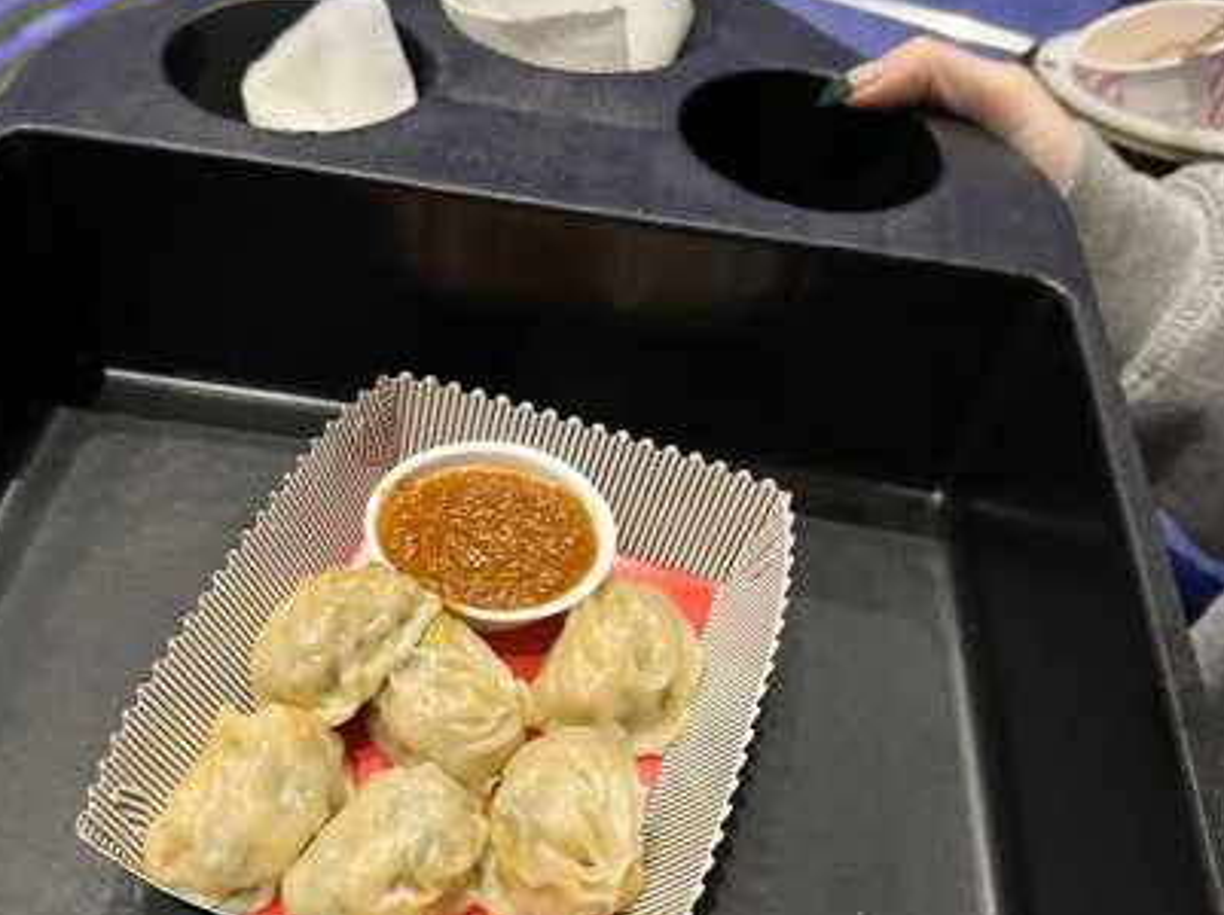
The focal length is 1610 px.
1. Estimate depth: the dumpling seen at [248, 806]. Report lengths in metres. Roughly is fine. Reply in plain English.
Close to 0.37 m.
2. Estimate depth: the gray sleeve cuff seen at [1133, 242]. Report lengths in metres. Roughly is fine. Reply in plain English.
Close to 0.52 m.
3. Estimate depth: the cup holder seen at [575, 47]. Report lengths in metres. Roughly is fine. Reply in plain English.
Close to 0.53 m.
